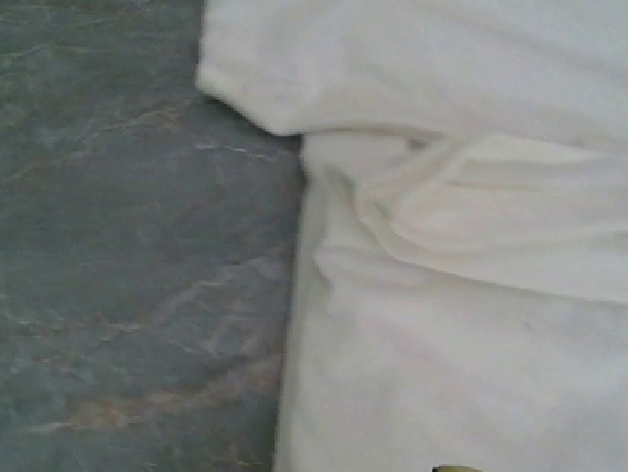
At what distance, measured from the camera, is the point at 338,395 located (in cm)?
20.3

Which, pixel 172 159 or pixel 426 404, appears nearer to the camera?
pixel 426 404

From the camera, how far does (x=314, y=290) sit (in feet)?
0.71

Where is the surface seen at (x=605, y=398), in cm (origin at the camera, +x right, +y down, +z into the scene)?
(11.2, 6.2, 22.3)

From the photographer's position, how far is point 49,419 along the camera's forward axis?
207 mm

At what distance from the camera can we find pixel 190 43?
0.25m

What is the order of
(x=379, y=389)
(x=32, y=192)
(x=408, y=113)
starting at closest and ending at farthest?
(x=379, y=389)
(x=32, y=192)
(x=408, y=113)

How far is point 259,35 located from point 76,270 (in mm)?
119

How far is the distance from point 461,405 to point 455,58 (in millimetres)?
146

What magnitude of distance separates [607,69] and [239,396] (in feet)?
0.68

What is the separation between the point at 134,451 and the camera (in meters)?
0.21

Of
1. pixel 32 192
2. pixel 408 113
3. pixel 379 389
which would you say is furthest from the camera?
pixel 408 113

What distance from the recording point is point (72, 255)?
221 millimetres

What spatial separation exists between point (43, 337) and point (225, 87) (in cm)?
11.8

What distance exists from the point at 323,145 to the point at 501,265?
0.277ft

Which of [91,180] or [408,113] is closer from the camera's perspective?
[91,180]

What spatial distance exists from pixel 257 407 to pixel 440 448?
0.07 meters

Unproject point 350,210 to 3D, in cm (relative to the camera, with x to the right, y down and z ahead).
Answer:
(1.3, -0.9, 21.9)

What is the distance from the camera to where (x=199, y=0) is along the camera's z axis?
0.25 metres

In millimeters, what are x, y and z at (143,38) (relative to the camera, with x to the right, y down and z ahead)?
(-68, -79, 246)

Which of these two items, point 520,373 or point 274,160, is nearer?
point 520,373

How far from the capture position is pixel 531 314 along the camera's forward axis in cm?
22.0

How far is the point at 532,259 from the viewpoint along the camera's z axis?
0.716 ft
